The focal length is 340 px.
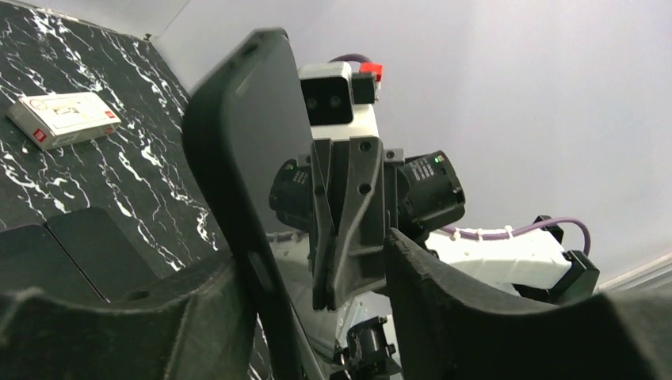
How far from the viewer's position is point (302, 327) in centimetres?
12.9

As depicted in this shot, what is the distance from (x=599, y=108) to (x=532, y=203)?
0.21 metres

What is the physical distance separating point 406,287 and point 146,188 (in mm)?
494

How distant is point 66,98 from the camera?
17.09 inches

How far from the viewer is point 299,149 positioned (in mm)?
143

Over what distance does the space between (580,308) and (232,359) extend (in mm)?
90

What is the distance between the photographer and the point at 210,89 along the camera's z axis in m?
0.08

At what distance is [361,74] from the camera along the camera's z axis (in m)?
0.25

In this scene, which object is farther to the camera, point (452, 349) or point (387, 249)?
point (387, 249)

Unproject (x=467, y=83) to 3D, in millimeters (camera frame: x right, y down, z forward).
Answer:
(269, -214, 663)

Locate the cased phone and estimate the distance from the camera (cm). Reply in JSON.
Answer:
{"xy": [238, 158], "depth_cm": 8.2}

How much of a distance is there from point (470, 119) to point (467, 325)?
68.8cm

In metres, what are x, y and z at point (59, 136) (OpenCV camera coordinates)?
(-0.321, -0.068, 0.403)

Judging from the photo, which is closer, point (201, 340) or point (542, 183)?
point (201, 340)

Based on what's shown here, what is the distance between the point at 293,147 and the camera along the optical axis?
13.3 cm

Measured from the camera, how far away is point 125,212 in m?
0.45

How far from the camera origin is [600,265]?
677 mm

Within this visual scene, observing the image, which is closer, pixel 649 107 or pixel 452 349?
pixel 452 349
